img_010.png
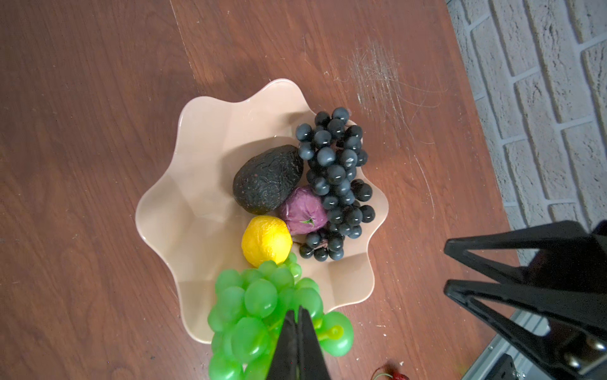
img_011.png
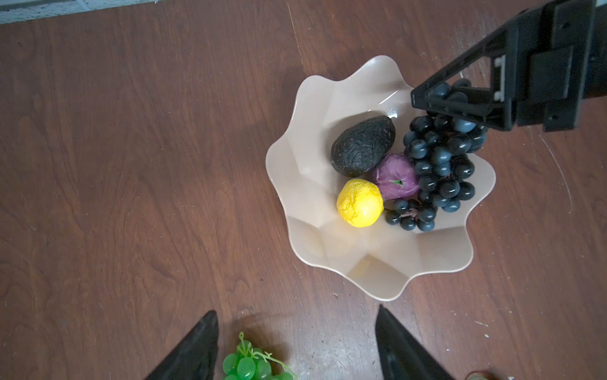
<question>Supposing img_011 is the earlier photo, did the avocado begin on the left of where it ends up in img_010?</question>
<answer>no</answer>
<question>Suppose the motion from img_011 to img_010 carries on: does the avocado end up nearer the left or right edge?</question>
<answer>left</answer>
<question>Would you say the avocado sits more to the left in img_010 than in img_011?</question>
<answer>yes</answer>
